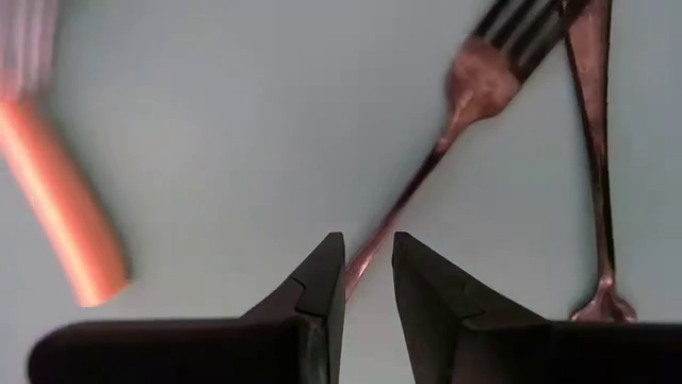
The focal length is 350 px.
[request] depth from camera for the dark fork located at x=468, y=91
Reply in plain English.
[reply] Relative to the camera, the dark fork located at x=468, y=91 sits at a depth of 12.6 cm.
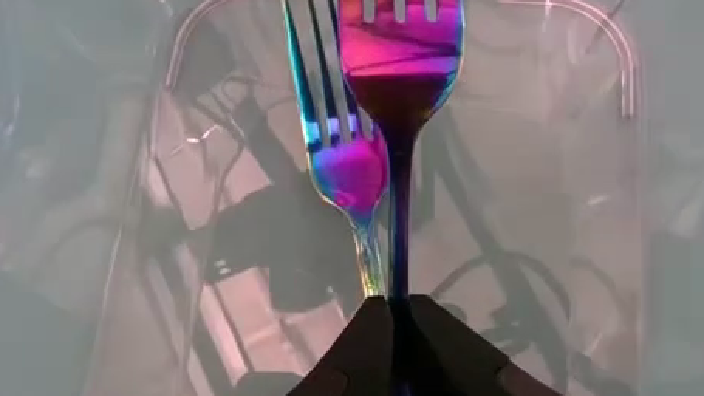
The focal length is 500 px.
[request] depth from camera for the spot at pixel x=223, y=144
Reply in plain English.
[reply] Relative to the camera, the spot at pixel x=223, y=144 sits at a depth of 15.1 cm.
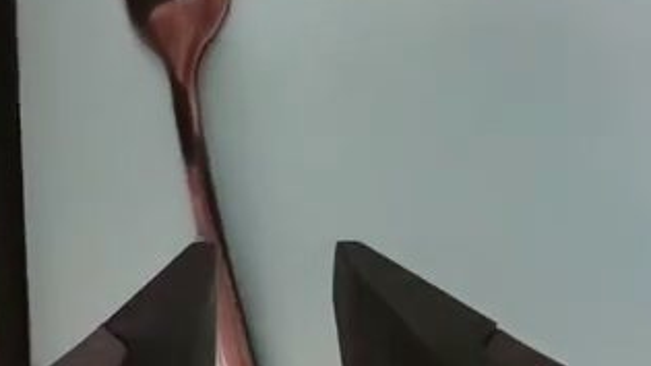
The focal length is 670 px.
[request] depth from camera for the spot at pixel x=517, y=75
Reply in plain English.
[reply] Relative to the camera, the spot at pixel x=517, y=75 sits at a depth of 12.8 cm.
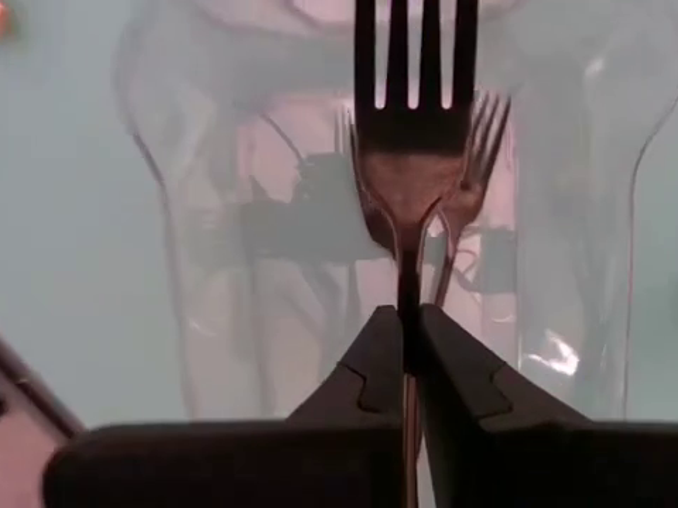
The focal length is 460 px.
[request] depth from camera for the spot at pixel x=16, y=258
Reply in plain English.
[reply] Relative to the camera, the spot at pixel x=16, y=258 sits at a depth of 25.1 cm.
